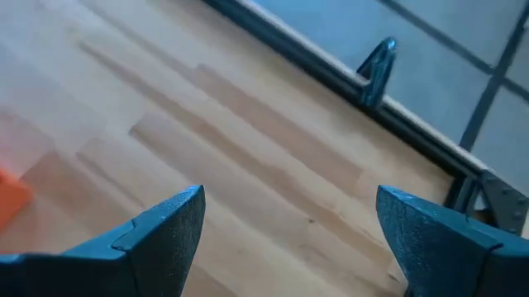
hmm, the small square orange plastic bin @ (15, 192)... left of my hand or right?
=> left
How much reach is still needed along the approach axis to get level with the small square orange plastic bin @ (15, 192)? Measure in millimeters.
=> about 94 millimeters
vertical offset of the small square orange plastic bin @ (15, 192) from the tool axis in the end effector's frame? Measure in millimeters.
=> 53 millimeters down
